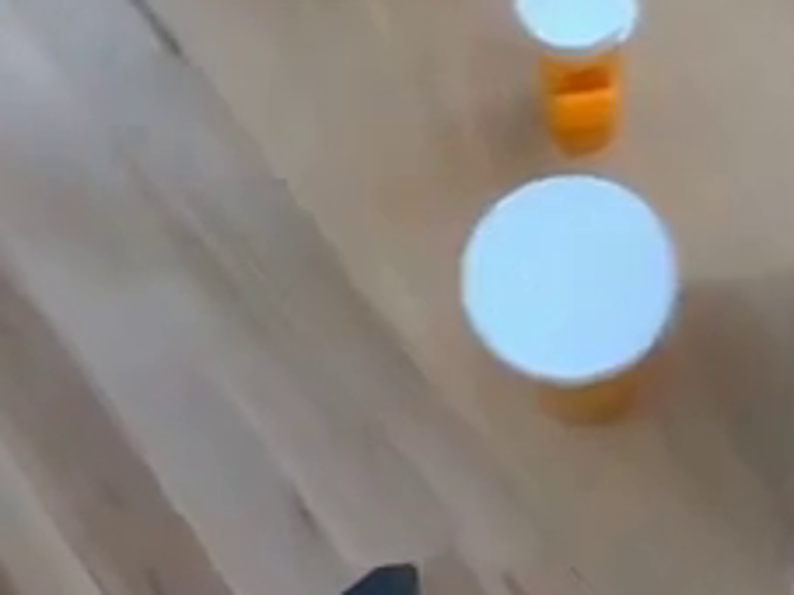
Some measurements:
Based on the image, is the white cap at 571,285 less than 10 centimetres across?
yes
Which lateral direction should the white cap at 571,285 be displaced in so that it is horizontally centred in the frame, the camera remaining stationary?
left
